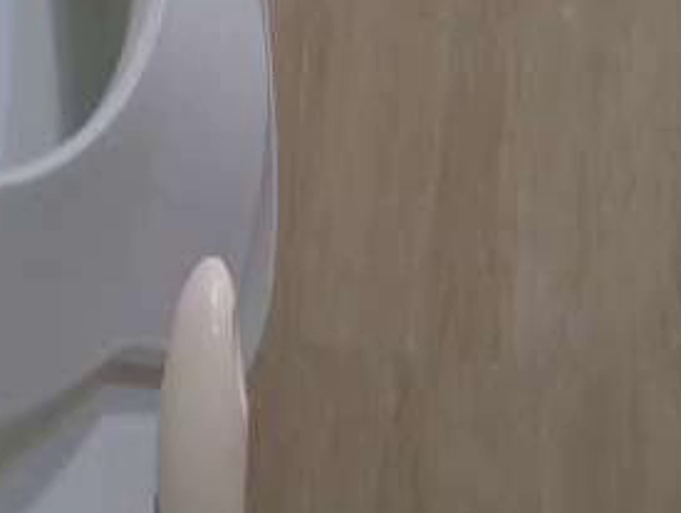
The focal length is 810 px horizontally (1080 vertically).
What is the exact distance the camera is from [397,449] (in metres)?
0.64

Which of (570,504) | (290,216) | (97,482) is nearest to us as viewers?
(97,482)

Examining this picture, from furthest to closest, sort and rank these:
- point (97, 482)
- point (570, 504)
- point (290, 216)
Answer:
point (290, 216)
point (570, 504)
point (97, 482)

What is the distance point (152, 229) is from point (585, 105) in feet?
1.34

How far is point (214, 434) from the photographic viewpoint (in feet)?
0.62

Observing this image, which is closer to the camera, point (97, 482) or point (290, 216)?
point (97, 482)

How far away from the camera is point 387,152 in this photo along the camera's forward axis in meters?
0.68

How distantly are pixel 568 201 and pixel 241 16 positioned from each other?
330 mm

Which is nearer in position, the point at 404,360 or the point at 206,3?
the point at 206,3

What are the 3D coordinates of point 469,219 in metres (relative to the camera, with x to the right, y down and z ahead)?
(0.092, -0.019, 0.651)

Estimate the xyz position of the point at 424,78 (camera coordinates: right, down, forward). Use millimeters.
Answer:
(60, -104, 679)

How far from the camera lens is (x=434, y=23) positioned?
683 millimetres

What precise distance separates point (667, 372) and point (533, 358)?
83 millimetres

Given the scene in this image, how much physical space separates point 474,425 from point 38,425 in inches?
16.11

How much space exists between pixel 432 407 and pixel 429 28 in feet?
0.74

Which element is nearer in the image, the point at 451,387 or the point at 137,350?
the point at 137,350

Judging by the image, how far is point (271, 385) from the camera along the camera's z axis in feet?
2.27

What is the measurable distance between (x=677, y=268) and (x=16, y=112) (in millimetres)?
451

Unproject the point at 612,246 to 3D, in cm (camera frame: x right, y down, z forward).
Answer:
(18.2, -0.3, 61.3)

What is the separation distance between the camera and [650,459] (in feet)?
1.92

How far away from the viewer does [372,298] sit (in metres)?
0.67

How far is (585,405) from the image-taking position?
603mm

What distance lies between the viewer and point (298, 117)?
716 millimetres
